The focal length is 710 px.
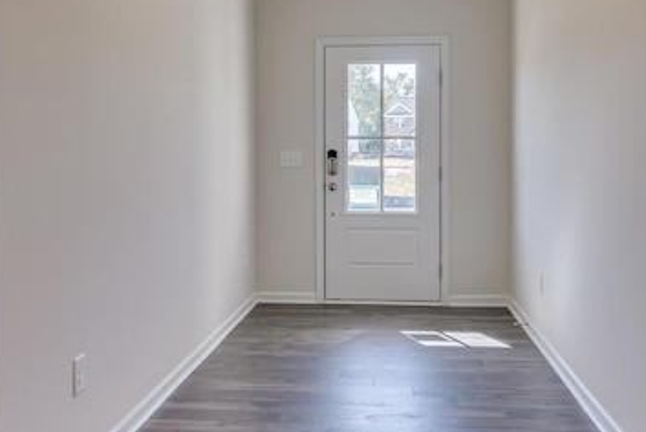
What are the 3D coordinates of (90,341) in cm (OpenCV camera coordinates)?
(-82, 44, 250)

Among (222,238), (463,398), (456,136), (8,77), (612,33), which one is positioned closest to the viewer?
(8,77)

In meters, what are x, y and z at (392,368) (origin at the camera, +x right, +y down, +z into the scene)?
(0.36, 0.80, 3.84)

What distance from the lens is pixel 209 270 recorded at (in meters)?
4.19

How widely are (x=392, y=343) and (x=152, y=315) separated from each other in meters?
1.73

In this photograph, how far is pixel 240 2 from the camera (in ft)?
16.3

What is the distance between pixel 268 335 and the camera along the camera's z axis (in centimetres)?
455

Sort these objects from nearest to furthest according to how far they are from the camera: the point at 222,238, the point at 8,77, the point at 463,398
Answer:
the point at 8,77 < the point at 463,398 < the point at 222,238

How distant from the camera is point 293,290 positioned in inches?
223

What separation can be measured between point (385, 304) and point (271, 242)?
1.01m

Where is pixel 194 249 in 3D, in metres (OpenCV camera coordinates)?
(-0.70, 0.18, 3.86)

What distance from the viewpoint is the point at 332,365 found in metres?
3.90

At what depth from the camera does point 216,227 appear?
4364 millimetres

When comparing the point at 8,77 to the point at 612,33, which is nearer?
the point at 8,77

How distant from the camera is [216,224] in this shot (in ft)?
14.3

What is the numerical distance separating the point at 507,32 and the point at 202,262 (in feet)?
9.82

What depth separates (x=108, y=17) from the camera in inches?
102

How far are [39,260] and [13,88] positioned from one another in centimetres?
52

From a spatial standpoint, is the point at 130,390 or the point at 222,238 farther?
the point at 222,238

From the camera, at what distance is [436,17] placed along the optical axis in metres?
5.42

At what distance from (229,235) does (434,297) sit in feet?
5.88

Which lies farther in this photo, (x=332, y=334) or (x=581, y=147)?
(x=332, y=334)

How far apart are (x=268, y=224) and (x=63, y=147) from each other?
3445 mm
